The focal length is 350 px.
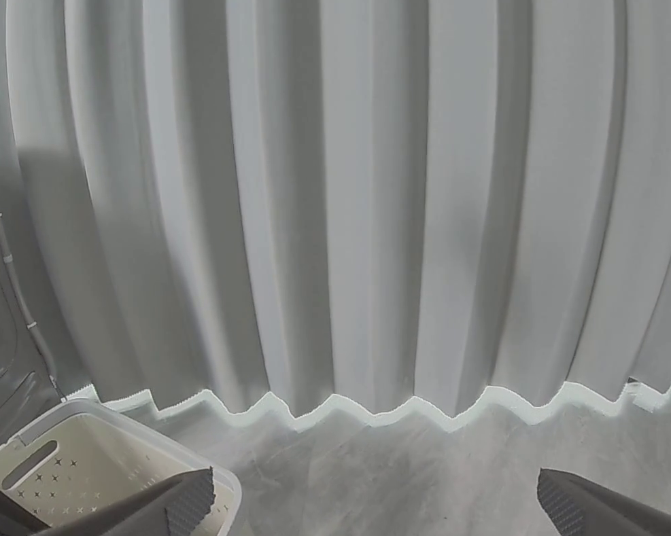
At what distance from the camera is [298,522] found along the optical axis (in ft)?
1.995

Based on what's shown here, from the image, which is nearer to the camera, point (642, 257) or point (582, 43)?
point (582, 43)

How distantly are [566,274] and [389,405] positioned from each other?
535mm

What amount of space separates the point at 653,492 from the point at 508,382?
461 mm

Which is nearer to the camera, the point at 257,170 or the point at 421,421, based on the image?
the point at 257,170

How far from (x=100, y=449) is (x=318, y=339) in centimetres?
51.4

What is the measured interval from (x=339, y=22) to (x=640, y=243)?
808 mm

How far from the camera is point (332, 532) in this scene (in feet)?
1.908

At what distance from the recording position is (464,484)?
25.68 inches

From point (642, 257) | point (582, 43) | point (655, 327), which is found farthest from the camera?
point (655, 327)

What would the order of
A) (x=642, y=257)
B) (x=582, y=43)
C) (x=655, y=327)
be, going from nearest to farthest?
1. (x=582, y=43)
2. (x=642, y=257)
3. (x=655, y=327)

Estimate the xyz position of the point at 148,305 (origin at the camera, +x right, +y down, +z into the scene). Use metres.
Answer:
(-0.467, 0.087, 0.832)

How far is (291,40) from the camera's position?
60.4 cm

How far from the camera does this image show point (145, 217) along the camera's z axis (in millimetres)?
786

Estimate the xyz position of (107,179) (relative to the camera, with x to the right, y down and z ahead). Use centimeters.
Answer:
(-50.5, -20.0, 71.0)

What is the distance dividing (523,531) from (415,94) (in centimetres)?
88.2

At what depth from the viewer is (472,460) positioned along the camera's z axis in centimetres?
71.0

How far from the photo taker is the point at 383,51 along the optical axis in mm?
578

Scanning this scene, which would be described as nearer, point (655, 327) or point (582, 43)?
point (582, 43)

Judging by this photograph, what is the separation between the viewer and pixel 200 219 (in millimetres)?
713

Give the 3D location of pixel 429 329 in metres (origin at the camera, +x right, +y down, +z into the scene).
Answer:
(0.222, 0.143, 0.806)

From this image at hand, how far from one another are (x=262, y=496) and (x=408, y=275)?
583mm

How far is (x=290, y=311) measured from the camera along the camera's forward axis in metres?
0.770
